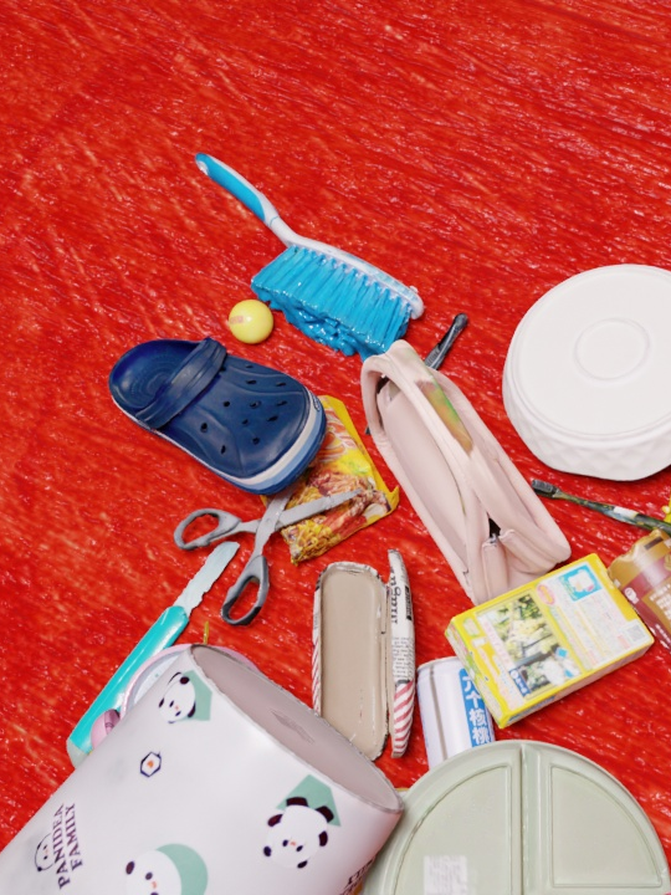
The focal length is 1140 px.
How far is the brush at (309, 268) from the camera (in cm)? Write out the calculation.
Edge pixels: (195, 160), (423, 310)
Real size parallel to the image plane ≈ 25.6 cm
Size in the image = √((423 - 195)² + (310 - 160)²) = 273 px
Distance from the camera = focal length · real size / size in the image = 1140 · 25.6 / 273 = 106.9 cm
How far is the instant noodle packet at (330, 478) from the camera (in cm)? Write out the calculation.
Edge pixels: (318, 396), (389, 514)
Real size parallel to the image plane ≈ 11.8 cm
Size in the image = √((389 - 318)² + (514 - 396)²) = 138 px
Distance from the camera = focal length · real size / size in the image = 1140 · 11.8 / 138 = 97.5 cm
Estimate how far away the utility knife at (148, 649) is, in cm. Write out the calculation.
Edge pixels: (232, 541), (68, 756)
Real size parallel to the image plane ≈ 22.5 cm
Size in the image = √((232 - 68)² + (756 - 541)²) = 270 px
Distance from the camera = focal length · real size / size in the image = 1140 · 22.5 / 270 = 95.0 cm
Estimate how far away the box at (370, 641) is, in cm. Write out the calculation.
Edge pixels: (393, 549), (393, 757)
Real size parallel to the image plane ≈ 16.2 cm
Size in the image = 757 - 549 = 208 px
Distance from the camera = focal length · real size / size in the image = 1140 · 16.2 / 208 = 88.8 cm
